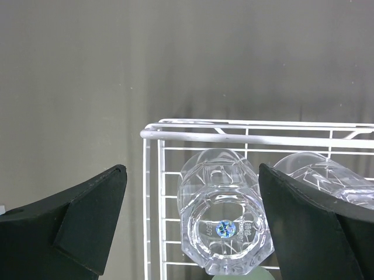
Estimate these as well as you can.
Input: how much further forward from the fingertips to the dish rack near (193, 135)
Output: 0.8 cm
